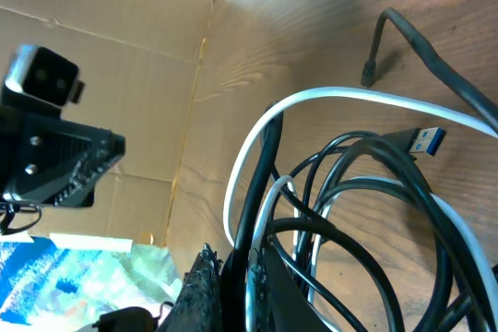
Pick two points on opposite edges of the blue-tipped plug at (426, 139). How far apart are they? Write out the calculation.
Physical size ≈ 1.5 cm
Endpoints: (417, 135), (438, 146)
Size in pixels = √((438 - 417)² + (146 - 135)²) = 24 px
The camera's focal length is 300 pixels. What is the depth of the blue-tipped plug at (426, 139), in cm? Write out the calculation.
Distance from the camera = focal length × physical size / size in pixels = 300 × 1.5 / 24 = 18.8 cm
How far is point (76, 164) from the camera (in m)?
0.205
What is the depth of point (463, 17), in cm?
18.8
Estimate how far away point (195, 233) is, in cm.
66.8
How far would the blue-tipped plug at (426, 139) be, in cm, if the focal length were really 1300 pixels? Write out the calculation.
Distance from the camera = focal length × physical size / size in pixels = 1300 × 1.5 / 24 = 81.2 cm
